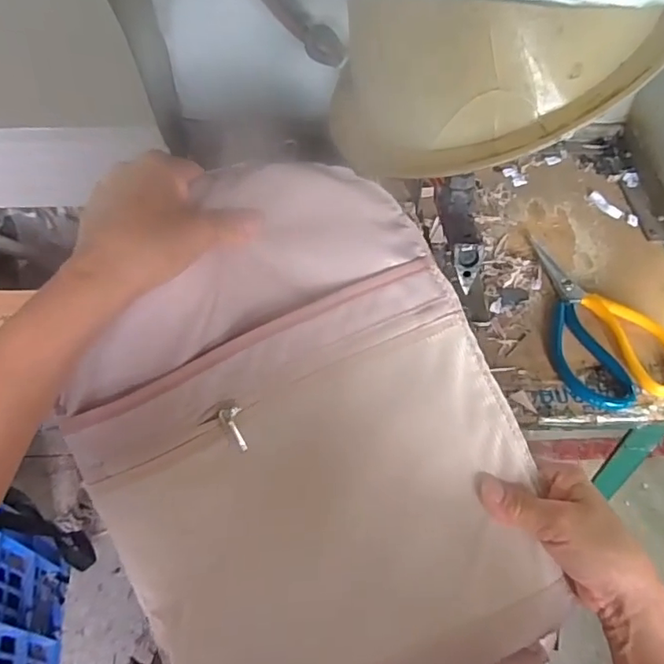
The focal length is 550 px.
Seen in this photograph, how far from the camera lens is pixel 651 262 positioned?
1.685ft

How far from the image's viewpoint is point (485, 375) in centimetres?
37.0

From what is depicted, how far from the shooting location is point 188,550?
0.381 metres

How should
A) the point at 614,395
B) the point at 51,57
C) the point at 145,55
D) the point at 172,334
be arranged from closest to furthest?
the point at 172,334, the point at 614,395, the point at 145,55, the point at 51,57

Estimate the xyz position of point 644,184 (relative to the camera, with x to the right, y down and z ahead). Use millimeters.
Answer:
(341, -160, 564)

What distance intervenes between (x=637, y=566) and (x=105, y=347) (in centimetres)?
34.5

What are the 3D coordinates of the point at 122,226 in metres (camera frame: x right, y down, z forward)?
(-0.107, -0.055, 0.288)

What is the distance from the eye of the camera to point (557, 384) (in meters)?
0.435

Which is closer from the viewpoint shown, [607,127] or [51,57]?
[607,127]

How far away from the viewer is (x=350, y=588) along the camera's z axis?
37.5 cm

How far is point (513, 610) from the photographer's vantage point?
1.164 feet

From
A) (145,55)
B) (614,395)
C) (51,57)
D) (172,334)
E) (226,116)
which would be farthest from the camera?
(51,57)

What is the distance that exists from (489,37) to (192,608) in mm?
390

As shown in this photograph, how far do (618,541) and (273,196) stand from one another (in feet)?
1.023

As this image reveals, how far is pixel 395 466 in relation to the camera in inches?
14.26

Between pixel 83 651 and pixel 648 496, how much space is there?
1.175 meters

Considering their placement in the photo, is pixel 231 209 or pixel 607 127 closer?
pixel 231 209

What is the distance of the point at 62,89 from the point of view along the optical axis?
144.4cm

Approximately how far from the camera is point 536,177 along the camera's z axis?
580 mm

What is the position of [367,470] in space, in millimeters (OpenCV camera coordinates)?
(25, 91, 365)

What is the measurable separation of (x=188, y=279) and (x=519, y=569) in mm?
284

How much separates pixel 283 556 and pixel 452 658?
0.129 meters
